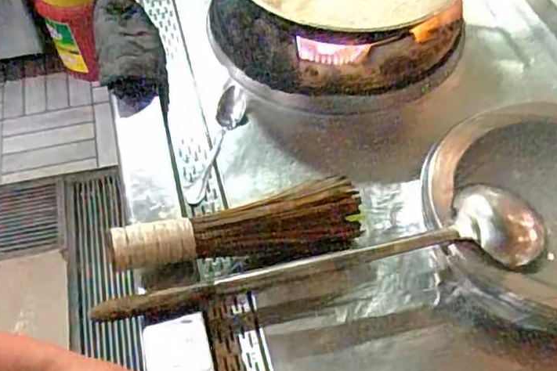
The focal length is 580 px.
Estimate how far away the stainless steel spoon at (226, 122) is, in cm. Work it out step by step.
Edges: (240, 87), (196, 207)
Actual span across the line of sight: about 17.8 cm
Apparent span = sqrt((240 - 196)^2 + (207 - 87)^2) = 128 px
Distance = focal length * actual span / apparent span = 580 * 17.8 / 128 = 80.7 cm
